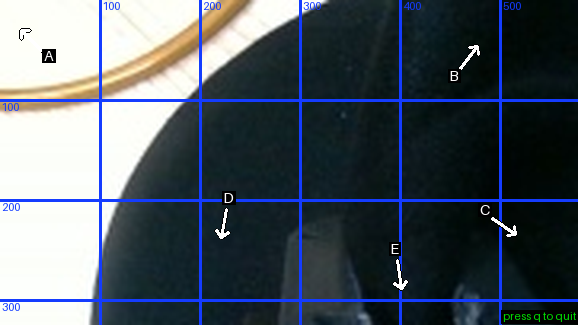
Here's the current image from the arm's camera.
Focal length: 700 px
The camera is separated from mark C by 0.13m.
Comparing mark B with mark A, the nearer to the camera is mark B.
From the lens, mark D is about 0.16m away.
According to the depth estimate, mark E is 0.09m from the camera.
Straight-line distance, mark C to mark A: 0.15m.
